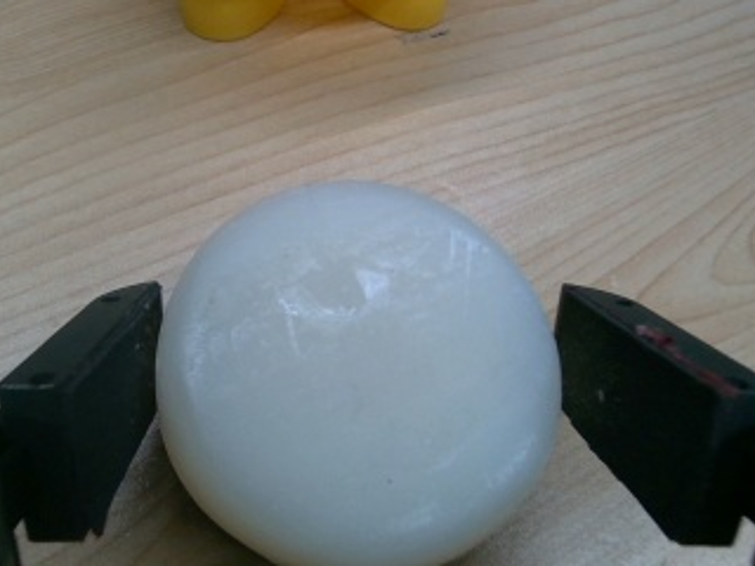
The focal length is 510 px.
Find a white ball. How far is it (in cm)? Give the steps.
Pixel: (359, 359)
Opposite edges: (159, 373), (557, 373)
Apparent size = 557 - 159 = 398 px
Actual size ≈ 6.1 cm
Depth = focal length * actual size / apparent size = 510 * 6.1 / 398 = 7.8 cm
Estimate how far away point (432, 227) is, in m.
0.084
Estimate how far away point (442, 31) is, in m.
0.170
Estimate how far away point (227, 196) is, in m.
0.133
